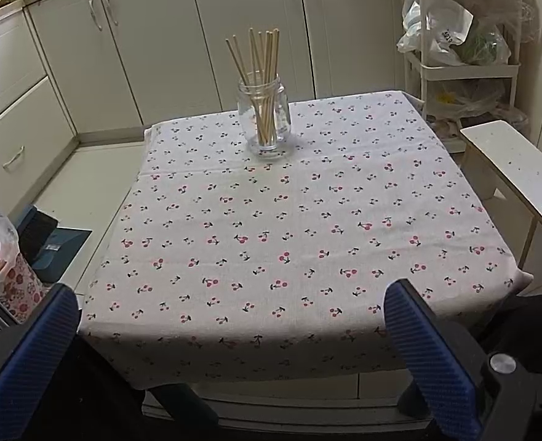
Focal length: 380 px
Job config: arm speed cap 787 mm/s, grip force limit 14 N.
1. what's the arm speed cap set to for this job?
787 mm/s
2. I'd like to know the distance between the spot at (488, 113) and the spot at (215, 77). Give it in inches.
Close to 39.8 inches.
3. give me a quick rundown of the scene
A table covered with a white cloth with a small red and dark print sits in the middle, with a clear glass jar of thin wooden sticks near its far edge. Pale cabinet doors are behind it, and a white shelf unit with plastic bags is at the upper right. Two blue gripper fingers show at the bottom of the frame.
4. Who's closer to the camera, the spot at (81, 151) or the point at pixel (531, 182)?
The point at pixel (531, 182), it seems.
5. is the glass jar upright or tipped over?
The jar is standing upright.
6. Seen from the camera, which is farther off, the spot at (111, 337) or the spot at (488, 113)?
Looks like the spot at (488, 113).
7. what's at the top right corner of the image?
white shelf unit holding plastic bags
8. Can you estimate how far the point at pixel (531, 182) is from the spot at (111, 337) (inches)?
~33.6 inches
